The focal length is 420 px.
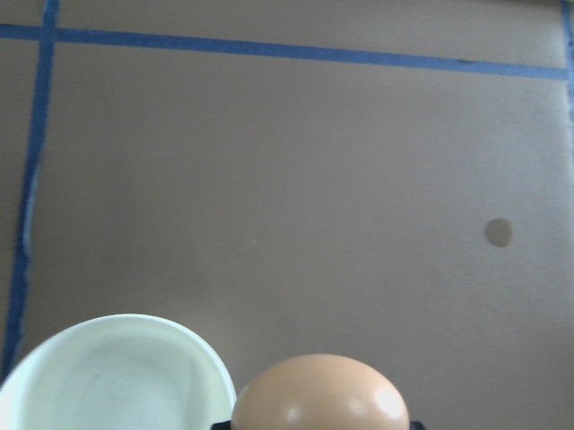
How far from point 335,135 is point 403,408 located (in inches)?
7.88

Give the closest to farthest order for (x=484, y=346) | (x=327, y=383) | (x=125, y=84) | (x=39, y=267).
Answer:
(x=327, y=383) < (x=39, y=267) < (x=125, y=84) < (x=484, y=346)

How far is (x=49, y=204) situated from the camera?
0.856 feet

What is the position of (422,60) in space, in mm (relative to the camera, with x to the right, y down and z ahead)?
(105, -122, 322)

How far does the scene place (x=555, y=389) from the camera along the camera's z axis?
1.006 feet

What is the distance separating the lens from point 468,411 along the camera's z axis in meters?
0.292

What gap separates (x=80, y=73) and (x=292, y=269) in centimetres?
19.2

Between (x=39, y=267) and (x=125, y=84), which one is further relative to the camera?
(x=125, y=84)

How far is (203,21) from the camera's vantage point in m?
0.295

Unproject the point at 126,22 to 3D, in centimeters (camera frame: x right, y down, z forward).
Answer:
(-11.1, -13.4, 28.5)

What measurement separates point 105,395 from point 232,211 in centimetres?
13.4

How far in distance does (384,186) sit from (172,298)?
0.166 m

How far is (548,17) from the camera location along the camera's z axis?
35.0 cm

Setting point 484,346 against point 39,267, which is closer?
point 39,267

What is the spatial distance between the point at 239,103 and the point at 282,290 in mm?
133

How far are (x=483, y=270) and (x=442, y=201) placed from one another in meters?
0.060

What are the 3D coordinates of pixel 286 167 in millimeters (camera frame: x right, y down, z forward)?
(-1, -35, 292)

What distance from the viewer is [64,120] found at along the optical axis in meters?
0.270

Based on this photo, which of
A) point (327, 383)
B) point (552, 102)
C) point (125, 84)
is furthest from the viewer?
point (552, 102)

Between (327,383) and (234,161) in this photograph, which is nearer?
(327,383)

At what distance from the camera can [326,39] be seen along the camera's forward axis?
1.018 ft

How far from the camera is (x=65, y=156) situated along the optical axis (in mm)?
267

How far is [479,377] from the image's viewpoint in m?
0.297
